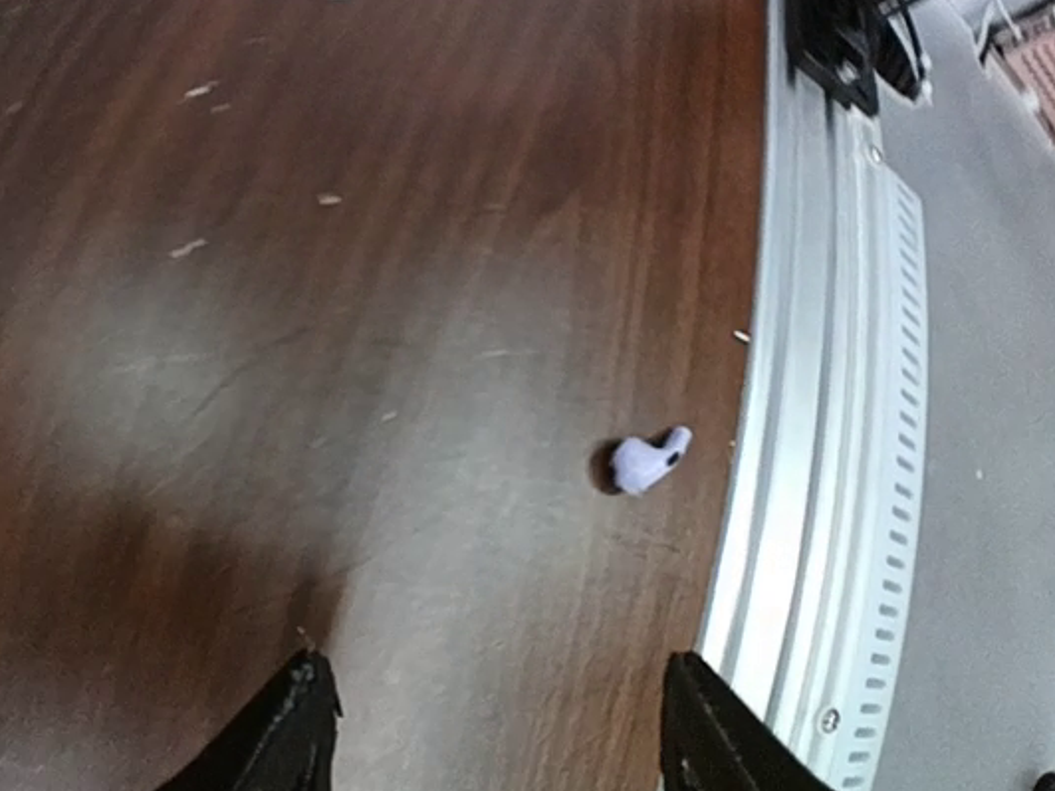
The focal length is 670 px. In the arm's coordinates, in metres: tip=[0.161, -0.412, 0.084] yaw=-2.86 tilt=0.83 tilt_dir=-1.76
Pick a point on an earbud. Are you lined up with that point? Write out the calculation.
Earbud: at (639, 464)
Going straight down, the gripper lands at: (368, 626)
Offset right in the picture ≈ 0.082 m
Offset up in the picture ≈ 0.046 m
Picture right, in the arm's axes = (cos(yaw), sin(yaw)) = (cos(-2.86), sin(-2.86)) = (-0.961, -0.278)
Picture up, in the arm's axes = (-sin(yaw), cos(yaw)) = (0.278, -0.961)
Move = offset right × picture right + offset up × picture up = 0.082 × (-0.961, -0.278) + 0.046 × (0.278, -0.961) = (-0.066, -0.067) m
New position = tip + move = (0.161, -0.412) + (-0.066, -0.067) = (0.095, -0.479) m
Length of the move = √((-0.066)² + (-0.067)²) = 0.094 m
Lined up (within 0.02 m)? 0.094 ≥ 0.02, so no
